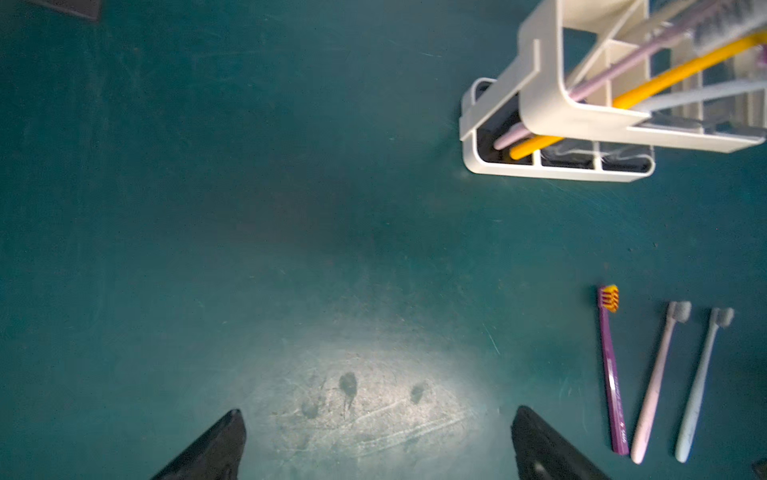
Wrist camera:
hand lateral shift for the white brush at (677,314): right 353 millimetres
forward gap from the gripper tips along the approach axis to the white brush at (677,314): 192 millimetres
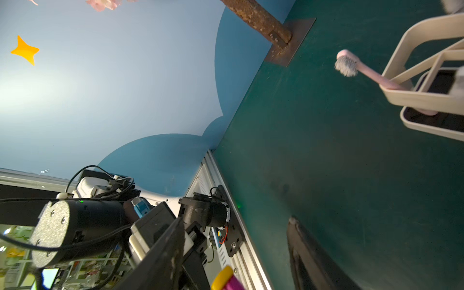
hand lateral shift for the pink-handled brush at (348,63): right 108 millimetres
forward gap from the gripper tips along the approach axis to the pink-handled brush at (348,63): 103 millimetres
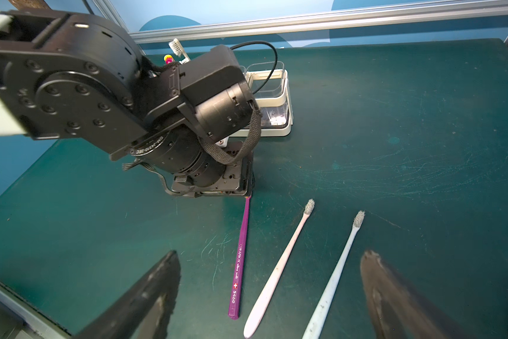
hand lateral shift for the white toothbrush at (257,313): left 13 millimetres
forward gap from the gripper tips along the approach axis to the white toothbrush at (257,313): 80 millimetres
